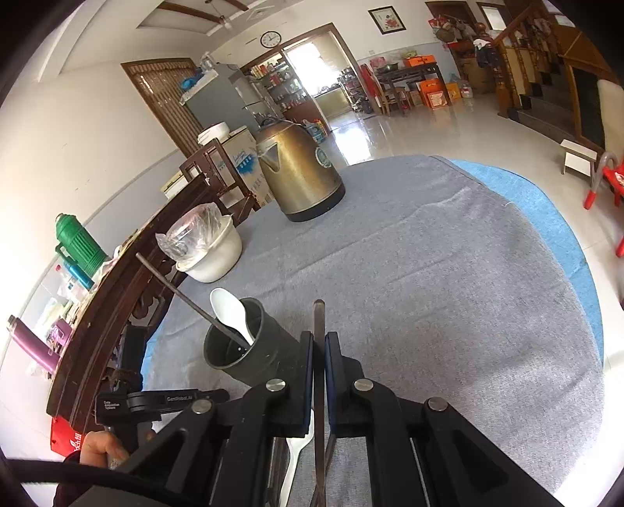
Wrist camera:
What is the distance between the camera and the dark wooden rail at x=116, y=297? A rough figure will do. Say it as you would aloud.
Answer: Forty-six centimetres.
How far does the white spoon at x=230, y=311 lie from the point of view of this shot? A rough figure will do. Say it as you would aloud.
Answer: Twenty-four centimetres.
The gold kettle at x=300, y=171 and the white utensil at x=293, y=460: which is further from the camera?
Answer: The gold kettle.
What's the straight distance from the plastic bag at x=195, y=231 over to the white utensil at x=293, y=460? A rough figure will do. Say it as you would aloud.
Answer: Forty-five centimetres.
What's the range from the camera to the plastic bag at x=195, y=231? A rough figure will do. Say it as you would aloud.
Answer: Forty-six centimetres.
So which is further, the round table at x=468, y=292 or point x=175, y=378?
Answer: Point x=175, y=378.
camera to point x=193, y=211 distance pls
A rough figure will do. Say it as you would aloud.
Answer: Forty-eight centimetres.
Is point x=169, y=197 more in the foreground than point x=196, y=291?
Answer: No.
